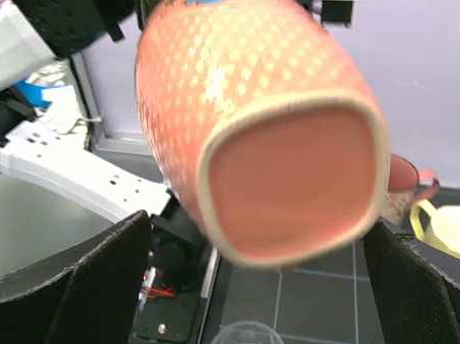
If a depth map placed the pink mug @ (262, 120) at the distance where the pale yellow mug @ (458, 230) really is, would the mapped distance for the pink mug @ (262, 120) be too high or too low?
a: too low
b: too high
b: too high
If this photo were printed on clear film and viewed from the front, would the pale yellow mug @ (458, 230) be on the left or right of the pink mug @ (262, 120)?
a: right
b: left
a: right
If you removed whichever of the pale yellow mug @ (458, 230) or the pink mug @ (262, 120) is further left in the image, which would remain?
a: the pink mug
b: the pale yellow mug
b: the pale yellow mug
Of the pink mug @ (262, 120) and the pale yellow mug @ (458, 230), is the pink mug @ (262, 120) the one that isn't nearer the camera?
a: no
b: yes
a: no
